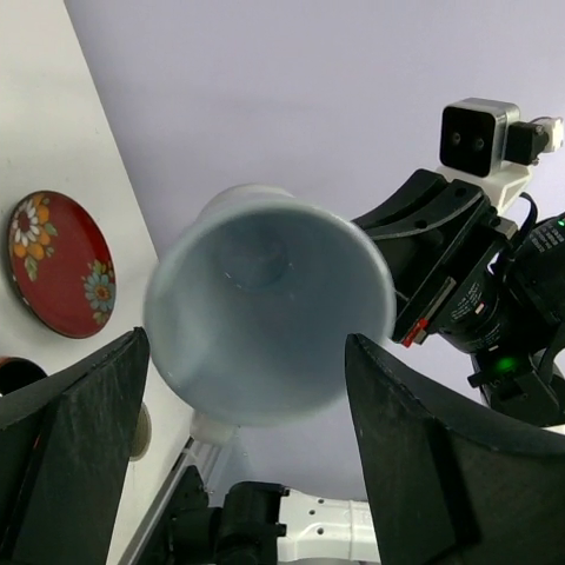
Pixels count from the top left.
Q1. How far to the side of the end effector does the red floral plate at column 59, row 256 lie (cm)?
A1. Should be 21.7 centimetres to the left.

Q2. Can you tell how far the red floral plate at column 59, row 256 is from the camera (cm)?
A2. The camera is 49.4 centimetres from the red floral plate at column 59, row 256.

